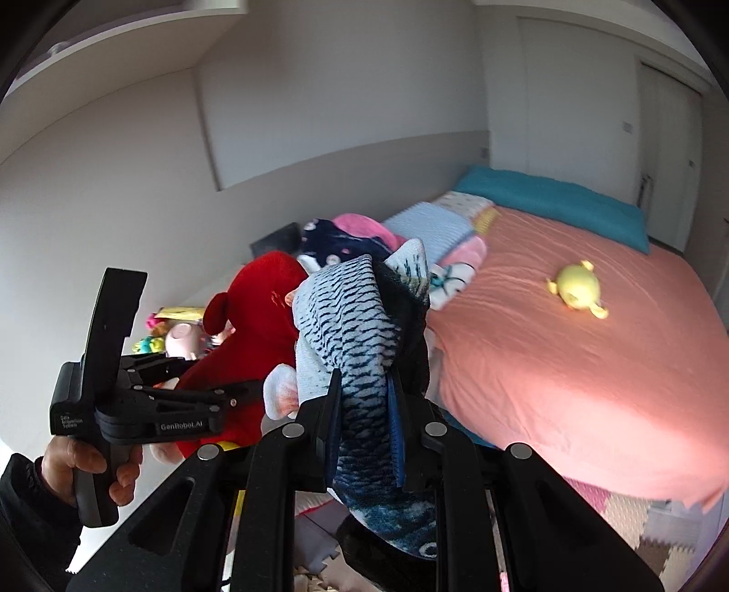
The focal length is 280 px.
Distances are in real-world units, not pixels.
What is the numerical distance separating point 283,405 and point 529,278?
1084 millimetres

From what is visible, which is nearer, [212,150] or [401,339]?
[401,339]

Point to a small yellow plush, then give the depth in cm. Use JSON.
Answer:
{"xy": [576, 288], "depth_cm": 76.8}

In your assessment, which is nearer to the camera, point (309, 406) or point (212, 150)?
point (309, 406)

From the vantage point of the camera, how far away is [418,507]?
106mm

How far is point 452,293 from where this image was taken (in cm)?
89.1

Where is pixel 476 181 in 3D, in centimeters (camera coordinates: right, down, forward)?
(74.1, -83.3, 162.6)

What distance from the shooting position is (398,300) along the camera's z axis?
0.13 metres

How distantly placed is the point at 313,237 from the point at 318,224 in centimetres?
4.1

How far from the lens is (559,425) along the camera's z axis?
0.64m

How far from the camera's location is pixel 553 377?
63.6 centimetres

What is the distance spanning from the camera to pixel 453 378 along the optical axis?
83.3cm

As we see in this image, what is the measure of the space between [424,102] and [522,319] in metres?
1.18

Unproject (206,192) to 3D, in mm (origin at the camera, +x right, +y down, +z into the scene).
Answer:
(-397, -285, 574)

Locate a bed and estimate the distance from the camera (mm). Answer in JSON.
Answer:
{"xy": [570, 364], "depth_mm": 644}

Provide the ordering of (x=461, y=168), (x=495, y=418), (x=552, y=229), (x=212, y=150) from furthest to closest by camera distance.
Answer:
(x=461, y=168), (x=552, y=229), (x=495, y=418), (x=212, y=150)

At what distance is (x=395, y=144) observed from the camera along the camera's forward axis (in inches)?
43.00

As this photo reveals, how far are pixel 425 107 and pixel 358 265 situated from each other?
151.0 cm

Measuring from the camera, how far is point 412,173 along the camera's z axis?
1269mm

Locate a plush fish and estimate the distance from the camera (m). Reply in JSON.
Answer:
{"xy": [360, 345], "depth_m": 0.116}
